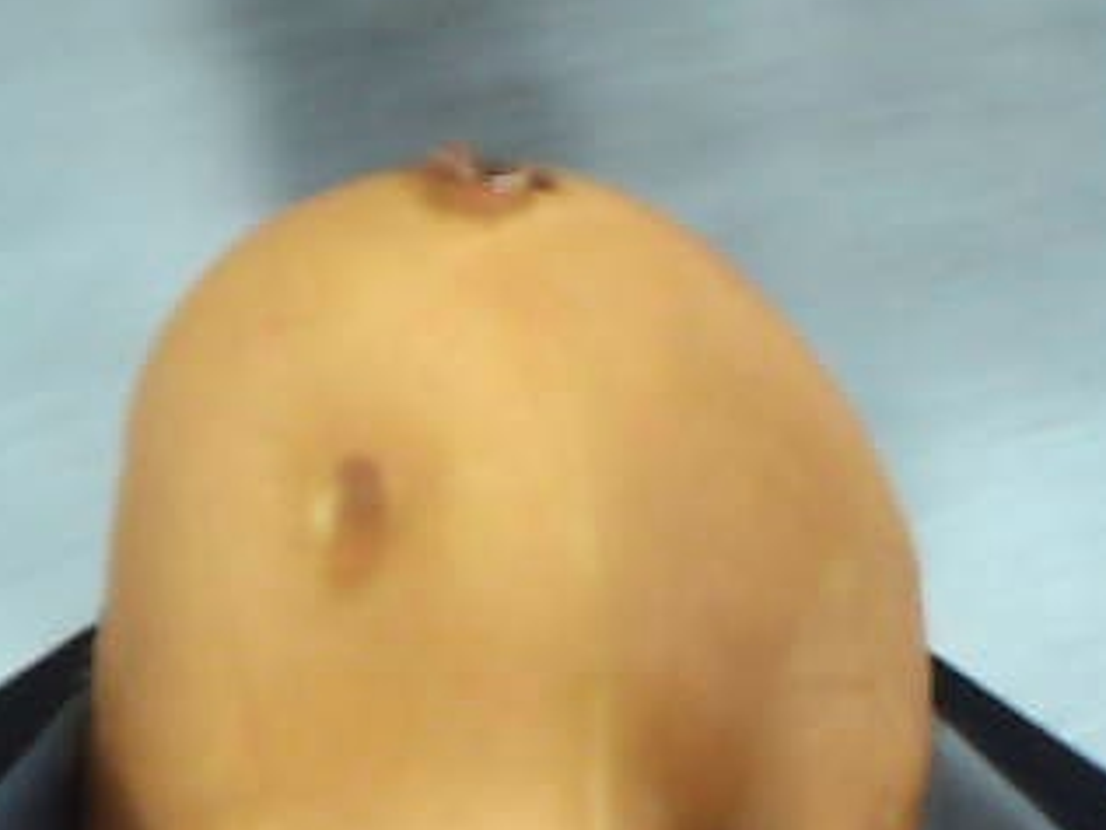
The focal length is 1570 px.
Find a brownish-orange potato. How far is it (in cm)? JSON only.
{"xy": [509, 747], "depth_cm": 8.0}
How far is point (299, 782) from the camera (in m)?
0.08
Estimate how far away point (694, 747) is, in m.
0.08
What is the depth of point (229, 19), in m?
0.16
